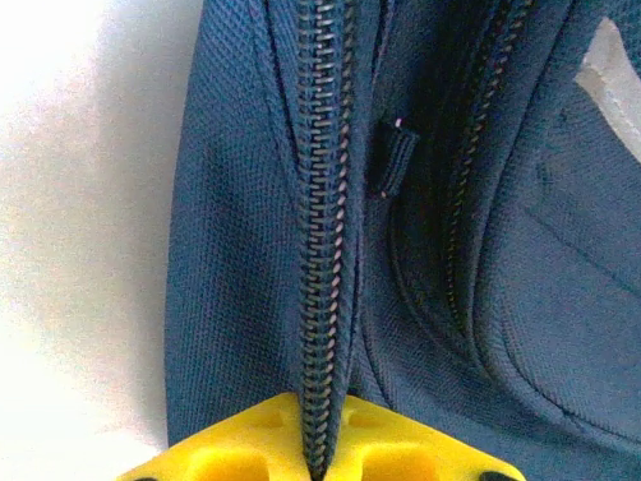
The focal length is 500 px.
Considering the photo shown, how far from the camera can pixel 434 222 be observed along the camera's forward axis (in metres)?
0.108

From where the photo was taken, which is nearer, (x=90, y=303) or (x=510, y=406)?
(x=90, y=303)

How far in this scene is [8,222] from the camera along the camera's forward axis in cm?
8.6

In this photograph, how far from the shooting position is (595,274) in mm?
128

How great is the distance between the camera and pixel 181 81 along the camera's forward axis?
0.097 meters

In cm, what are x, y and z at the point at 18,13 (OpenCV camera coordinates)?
(-4.9, -3.7, 7.9)

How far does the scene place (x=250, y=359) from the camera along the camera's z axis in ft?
0.322

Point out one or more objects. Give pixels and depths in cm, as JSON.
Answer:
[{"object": "zipper", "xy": [323, 185], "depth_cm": 6.5}, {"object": "student bag", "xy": [513, 311], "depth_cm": 11.7}]

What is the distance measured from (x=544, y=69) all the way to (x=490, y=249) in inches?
1.42

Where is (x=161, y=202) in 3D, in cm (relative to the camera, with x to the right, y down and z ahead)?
(-3.2, -0.8, 10.1)

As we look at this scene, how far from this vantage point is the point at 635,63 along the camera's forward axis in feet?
0.336

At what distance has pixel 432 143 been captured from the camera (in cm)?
10.2

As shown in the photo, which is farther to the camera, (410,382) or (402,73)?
(410,382)

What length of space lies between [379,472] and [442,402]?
0.060m

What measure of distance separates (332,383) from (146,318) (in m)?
0.053

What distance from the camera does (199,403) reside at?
10.1cm

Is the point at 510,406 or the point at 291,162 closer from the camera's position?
the point at 291,162
